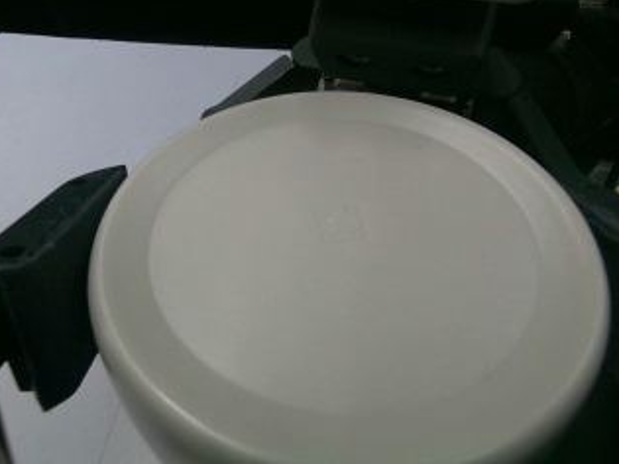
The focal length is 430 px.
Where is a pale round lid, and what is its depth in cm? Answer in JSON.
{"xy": [348, 286], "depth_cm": 6.9}
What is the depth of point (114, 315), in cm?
6.5
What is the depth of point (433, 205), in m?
0.079
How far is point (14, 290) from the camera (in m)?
0.067
